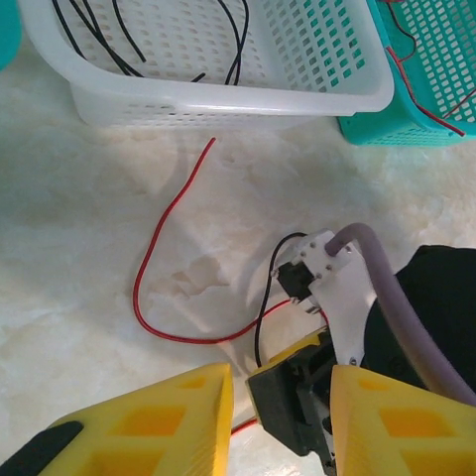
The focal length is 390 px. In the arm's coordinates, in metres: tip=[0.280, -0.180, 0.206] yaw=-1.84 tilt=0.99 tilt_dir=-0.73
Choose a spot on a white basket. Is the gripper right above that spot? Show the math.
White basket: pixel (312, 61)
Spot straight below the gripper: (108, 392)
Error right in the image ≈ 0.122 m
Error up in the image ≈ 0.289 m
Image right, in the arm's axes = (cos(yaw), sin(yaw)) = (cos(-1.84), sin(-1.84)) = (-0.266, -0.964)
Image up, in the arm's axes = (-sin(yaw), cos(yaw)) = (0.964, -0.266)
Move = error right × image right + error up × image up = 0.122 × (-0.266, -0.964) + 0.289 × (0.964, -0.266) = (0.246, -0.194) m
Goal = tip + move = (0.280, -0.180) + (0.246, -0.194) = (0.526, -0.374) m
Length of the move = √(0.246² + (-0.194)²) = 0.313 m
Lined up (within 0.02 m)? 0.313 ≥ 0.02, so no
